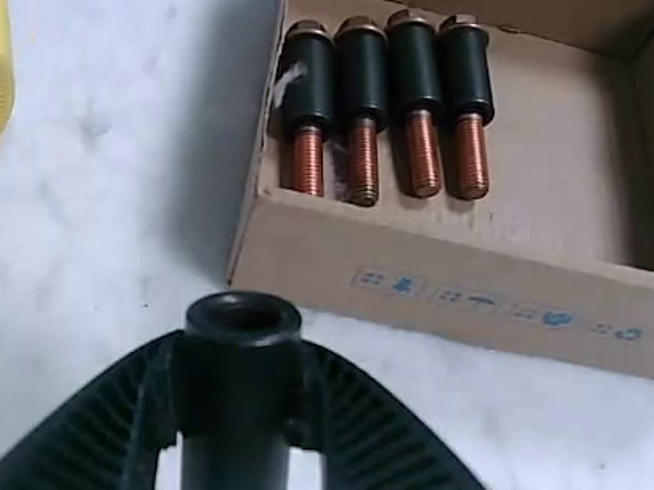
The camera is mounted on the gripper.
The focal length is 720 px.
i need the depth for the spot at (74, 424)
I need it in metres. 0.102
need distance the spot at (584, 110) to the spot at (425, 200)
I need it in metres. 0.085
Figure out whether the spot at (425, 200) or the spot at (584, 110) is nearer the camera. spot at (425, 200)
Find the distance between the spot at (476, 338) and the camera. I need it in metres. 0.219
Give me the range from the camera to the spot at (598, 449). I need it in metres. 0.216
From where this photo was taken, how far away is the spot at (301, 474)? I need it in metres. 0.193
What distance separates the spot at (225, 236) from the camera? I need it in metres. 0.226
